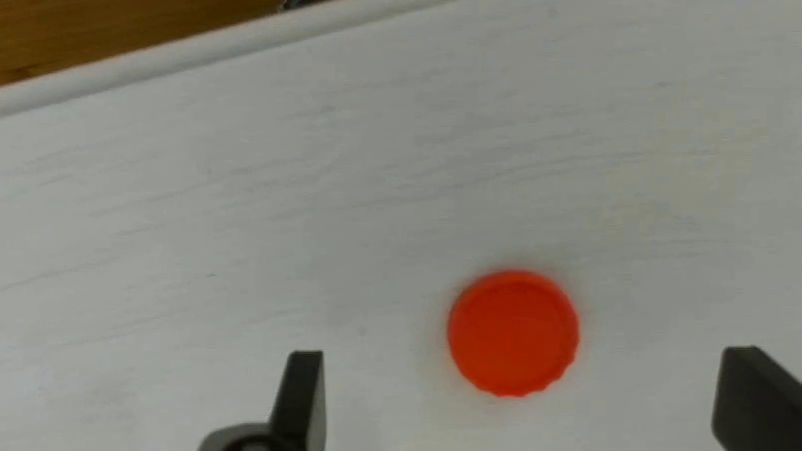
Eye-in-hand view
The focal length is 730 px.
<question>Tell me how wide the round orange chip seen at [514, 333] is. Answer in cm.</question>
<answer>3.3cm.</answer>
